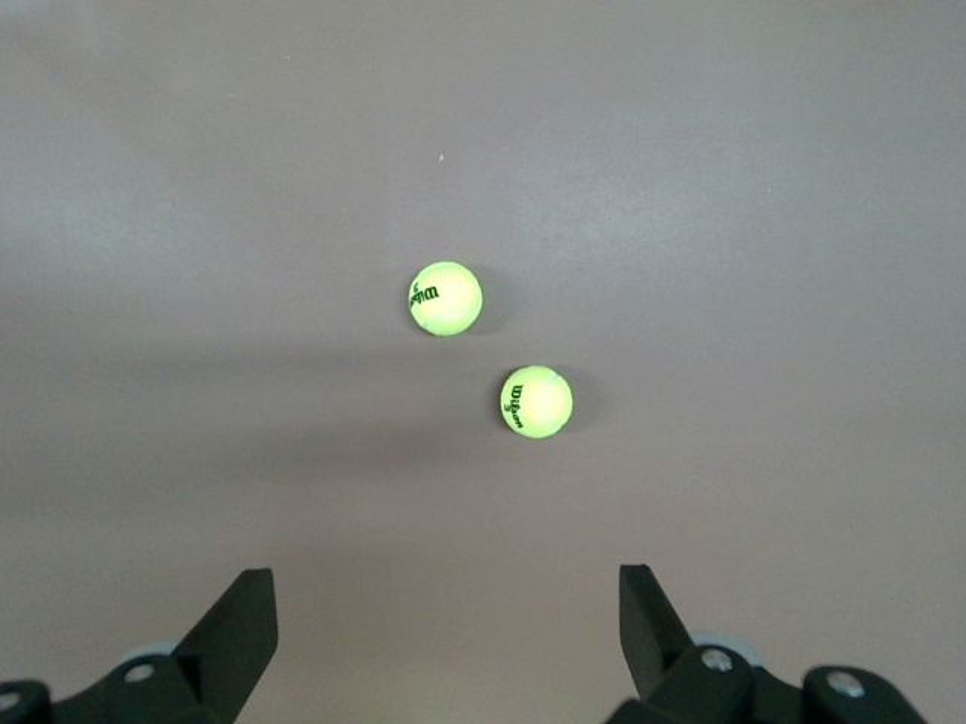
[request] Ignoring left-right and up-down, how far ahead of the fingers along the gripper's axis is the yellow-green tennis ball seen at x=535, y=398?
A: 36.9 centimetres
B: 21.2 centimetres
[reply] A: 36.9 centimetres
[request] How big is the sideways gap from the hand to the yellow-green tennis ball seen at x=535, y=398, and which way?
A: 5.9 centimetres left
B: 5.9 centimetres right
[reply] B: 5.9 centimetres right
